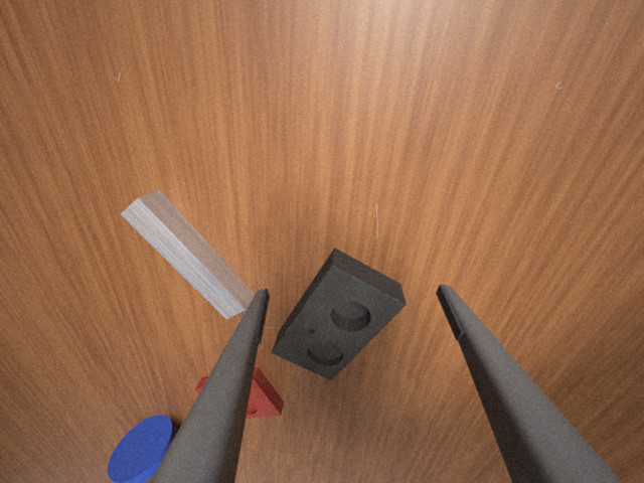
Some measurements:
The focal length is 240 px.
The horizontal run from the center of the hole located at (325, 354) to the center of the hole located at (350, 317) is 4 centimetres.
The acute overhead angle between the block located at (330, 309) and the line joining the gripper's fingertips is 60 deg.
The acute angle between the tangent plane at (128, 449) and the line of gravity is 0 deg.
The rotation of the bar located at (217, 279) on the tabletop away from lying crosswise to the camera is 56 deg.
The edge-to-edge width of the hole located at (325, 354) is 3 centimetres.
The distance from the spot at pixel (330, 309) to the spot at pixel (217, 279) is 8 centimetres.
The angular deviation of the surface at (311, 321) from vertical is 90 deg.
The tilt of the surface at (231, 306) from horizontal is 0 deg.
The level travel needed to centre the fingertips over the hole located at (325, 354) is 10 centimetres.
